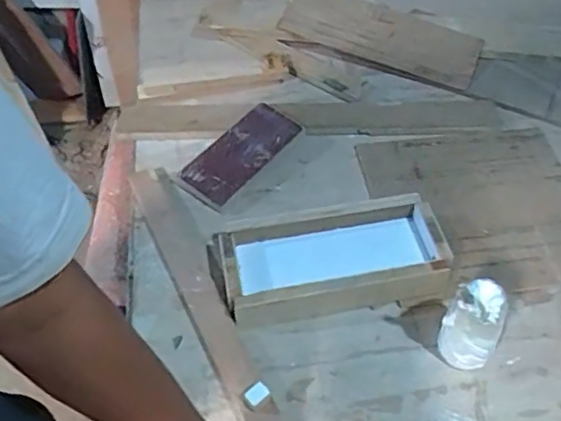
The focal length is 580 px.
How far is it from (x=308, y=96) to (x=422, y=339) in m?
0.468

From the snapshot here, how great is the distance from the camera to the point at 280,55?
100.6cm

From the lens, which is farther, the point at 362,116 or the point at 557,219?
the point at 362,116

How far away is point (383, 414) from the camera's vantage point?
25.27 inches

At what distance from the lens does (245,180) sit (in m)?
0.839

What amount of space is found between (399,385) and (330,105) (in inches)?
19.19

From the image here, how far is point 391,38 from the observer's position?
3.419 feet

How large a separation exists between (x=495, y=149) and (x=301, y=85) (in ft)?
1.124

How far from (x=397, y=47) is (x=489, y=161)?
300 mm

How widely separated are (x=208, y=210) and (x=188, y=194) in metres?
0.041

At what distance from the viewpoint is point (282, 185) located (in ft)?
2.851

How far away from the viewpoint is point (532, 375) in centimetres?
66.8

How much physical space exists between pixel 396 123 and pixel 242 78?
27.1 centimetres

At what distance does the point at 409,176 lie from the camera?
0.866 m

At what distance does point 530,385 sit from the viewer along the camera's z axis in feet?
2.167

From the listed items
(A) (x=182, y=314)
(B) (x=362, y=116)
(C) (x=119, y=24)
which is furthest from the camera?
(C) (x=119, y=24)

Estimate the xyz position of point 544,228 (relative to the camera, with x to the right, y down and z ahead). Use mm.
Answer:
(372, 25, 792)

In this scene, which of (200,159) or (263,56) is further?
(263,56)

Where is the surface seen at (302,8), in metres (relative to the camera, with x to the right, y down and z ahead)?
(0.042, -0.380, 1.063)

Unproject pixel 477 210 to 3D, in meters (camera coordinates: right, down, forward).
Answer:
(0.283, 0.000, 0.813)

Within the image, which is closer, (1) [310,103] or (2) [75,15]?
(1) [310,103]

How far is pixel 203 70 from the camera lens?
3.311 feet

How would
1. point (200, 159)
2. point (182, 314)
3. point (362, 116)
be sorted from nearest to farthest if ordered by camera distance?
point (182, 314)
point (200, 159)
point (362, 116)
